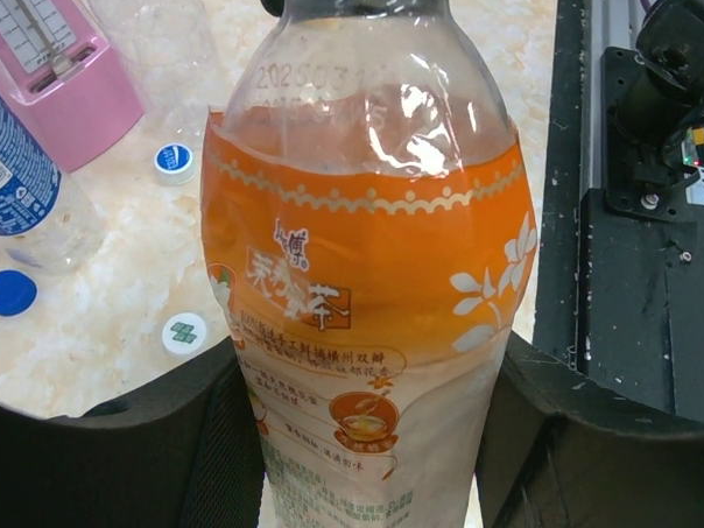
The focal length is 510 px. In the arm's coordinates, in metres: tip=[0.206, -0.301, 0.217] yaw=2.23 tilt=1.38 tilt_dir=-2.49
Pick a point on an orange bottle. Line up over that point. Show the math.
Orange bottle: at (371, 261)
Going straight down, the gripper lands at: (372, 313)
Gap right in the picture ≈ -0.004 m
Gap up in the picture ≈ -0.023 m (as if seen from straight overhead; perspective puts the point's pixel above the landing spot)
Picture right, in the arm's axes = (cos(yaw), sin(yaw)) = (cos(2.23), sin(2.23)) = (-0.612, 0.790)
Picture up, in the arm's axes = (-sin(yaw), cos(yaw)) = (-0.790, -0.612)
Move = gap right · picture right + gap up · picture up = -0.004 · (-0.612, 0.790) + (-0.023) · (-0.790, -0.612) = (0.021, 0.011) m
Target = tip + move = (0.206, -0.301) + (0.021, 0.011) = (0.227, -0.290) m
Length of the move = √(0.021² + 0.011²) = 0.024 m
Lined up before the move (within 0.02 m)? 0.024 ≥ 0.02, so no
